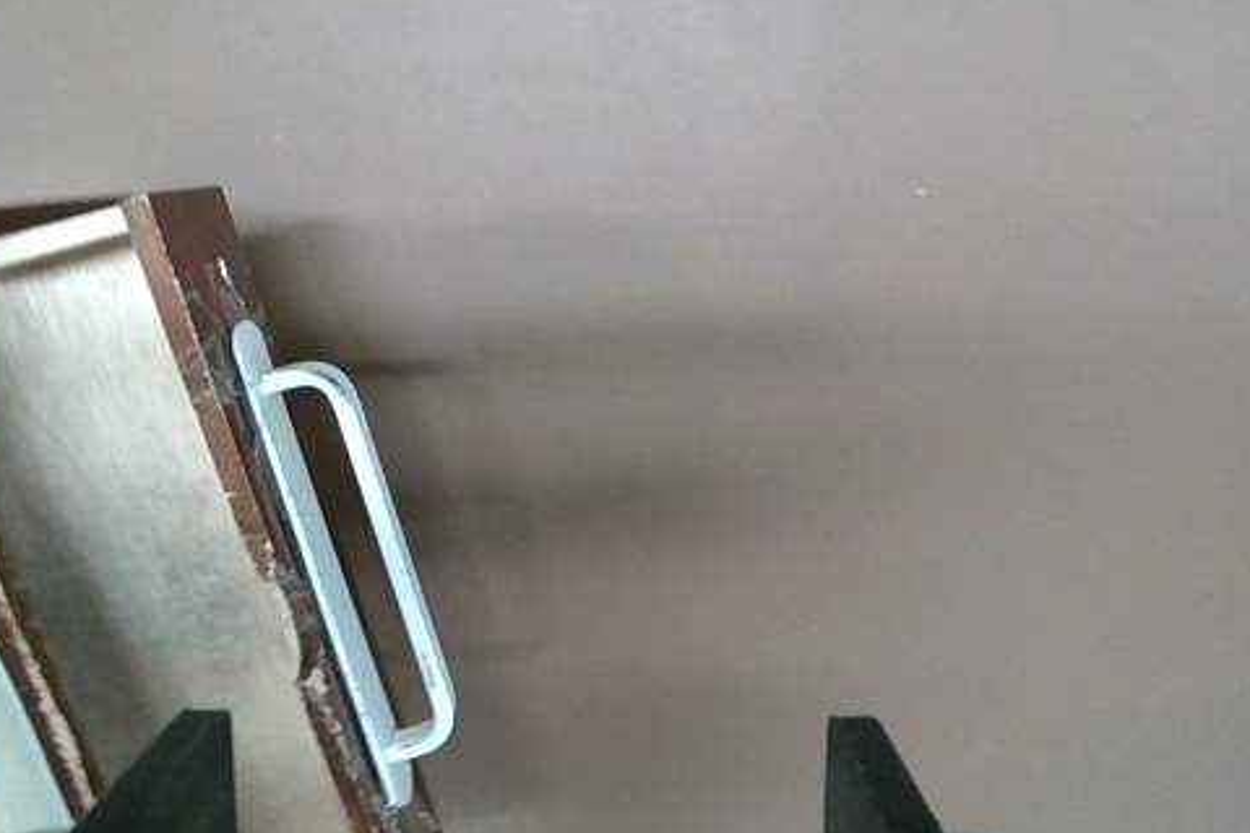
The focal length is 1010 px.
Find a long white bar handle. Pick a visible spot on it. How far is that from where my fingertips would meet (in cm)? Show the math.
Where the fingertips would meet: at (521, 681), depth ≈ 16.3 cm
Long white bar handle: at (394, 745), depth ≈ 33.9 cm
Ahead = object depth - fingertip depth = 33.9 - 16.3 = 17.6 cm
Right of the fingertips ≈ -5.6 cm
Down from the fingertips ≈ 7.8 cm
Distance = sqrt(ahead^2 + right^2 + down^2) = sqrt(17.6^2 + (-5.6)^2 + 7.8^2) = 20.0 cm
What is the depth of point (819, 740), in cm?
60.8
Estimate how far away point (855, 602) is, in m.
0.59
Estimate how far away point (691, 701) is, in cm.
60.0
